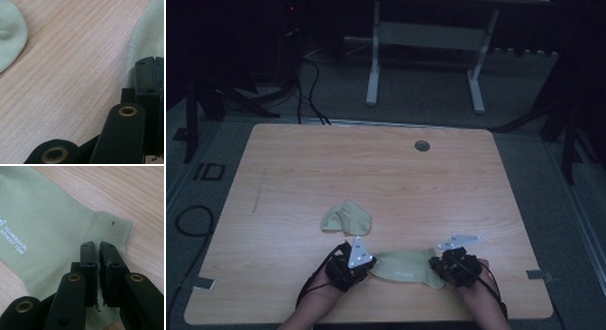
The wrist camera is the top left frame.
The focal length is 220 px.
Operator: What's the distance to the point at x=54, y=142 from the camera position?
Robot: 65 millimeters
Operator: Let me know the depth of the point at x=35, y=51.
Robot: 138 millimeters
Operator: I'm trying to figure out if the point at x=151, y=46 or the point at x=158, y=102 is closer to the camera. Which?
Robot: the point at x=158, y=102
Operator: Checking: how far is the point at x=16, y=134 from my camera right now?
Robot: 118 millimeters
Operator: From the camera, how far is the point at x=19, y=18?
Robot: 135 millimeters
Operator: Would the point at x=7, y=64 be more than 300 millimeters from the camera in this shot?
Robot: nope
Operator: what is distance between the point at x=16, y=134 and the point at x=158, y=102
Robot: 75 millimeters
Operator: I'd like to know the distance between the point at x=151, y=46 and the point at x=19, y=18.
Robot: 77 millimeters
